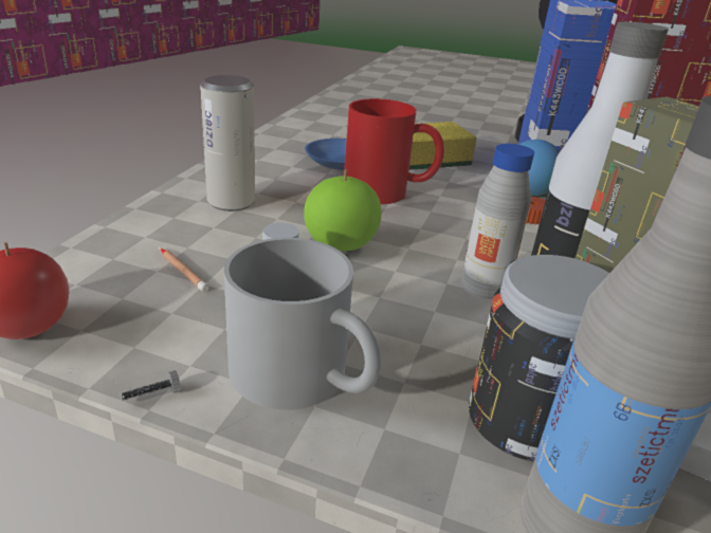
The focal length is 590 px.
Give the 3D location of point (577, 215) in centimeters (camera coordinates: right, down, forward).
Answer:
(15.5, -3.6, 42.6)

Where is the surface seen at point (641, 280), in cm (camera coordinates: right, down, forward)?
(11.4, 0.6, 24.4)

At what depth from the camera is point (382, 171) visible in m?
0.660

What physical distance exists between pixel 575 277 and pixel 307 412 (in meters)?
0.186

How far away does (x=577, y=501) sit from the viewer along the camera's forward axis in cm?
29.0

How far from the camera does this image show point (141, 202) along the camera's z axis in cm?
64.1

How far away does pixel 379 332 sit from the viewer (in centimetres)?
47.1

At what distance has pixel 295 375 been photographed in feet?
1.234

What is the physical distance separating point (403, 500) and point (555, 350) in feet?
0.391

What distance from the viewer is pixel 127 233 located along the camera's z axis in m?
0.579

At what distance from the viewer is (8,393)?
409 mm

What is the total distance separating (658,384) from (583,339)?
3.5cm

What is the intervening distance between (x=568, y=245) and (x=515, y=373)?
139 mm

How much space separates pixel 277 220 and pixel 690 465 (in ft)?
1.375

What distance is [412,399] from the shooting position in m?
0.409

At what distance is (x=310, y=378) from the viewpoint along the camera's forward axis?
1.251 feet

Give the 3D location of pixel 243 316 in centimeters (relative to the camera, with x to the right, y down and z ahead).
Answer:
(-6.9, 3.1, 36.1)
